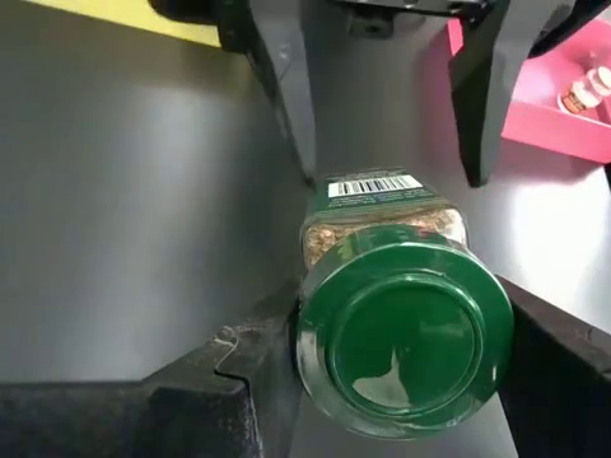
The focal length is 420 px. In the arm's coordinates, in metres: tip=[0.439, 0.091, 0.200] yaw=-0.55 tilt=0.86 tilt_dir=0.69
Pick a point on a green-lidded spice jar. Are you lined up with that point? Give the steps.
Green-lidded spice jar: at (406, 316)
Going straight down, the gripper lands at: (403, 298)
Offset right in the image ≈ -0.013 m
Offset up in the image ≈ -0.011 m
Image right, in the arm's axes = (cos(yaw), sin(yaw)) = (cos(-0.55), sin(-0.55)) = (0.853, -0.523)
Image up, in the arm's axes = (-sin(yaw), cos(yaw)) = (0.523, 0.853)
Move = offset right × image right + offset up × image up = -0.013 × (0.853, -0.523) + (-0.011) × (0.523, 0.853) = (-0.017, -0.003) m
Goal = tip + move = (0.439, 0.091) + (-0.017, -0.003) = (0.422, 0.088) m
Distance to move = √((-0.017)² + (-0.003)²) = 0.017 m
Lined up (within 0.02 m)? 0.017 < 0.02, so yes
